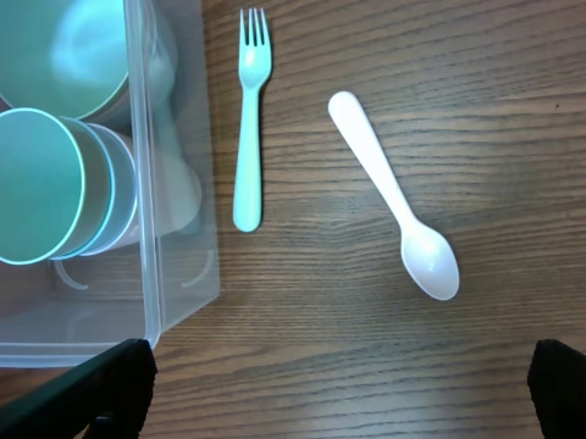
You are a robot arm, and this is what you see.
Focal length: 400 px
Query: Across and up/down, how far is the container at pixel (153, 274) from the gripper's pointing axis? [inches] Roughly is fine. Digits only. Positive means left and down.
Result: 4, 2
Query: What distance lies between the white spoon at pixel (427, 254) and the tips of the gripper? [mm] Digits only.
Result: 182
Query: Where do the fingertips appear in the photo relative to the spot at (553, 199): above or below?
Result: below
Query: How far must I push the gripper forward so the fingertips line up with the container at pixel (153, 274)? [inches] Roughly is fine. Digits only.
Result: 4
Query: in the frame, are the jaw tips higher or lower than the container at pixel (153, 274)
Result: lower
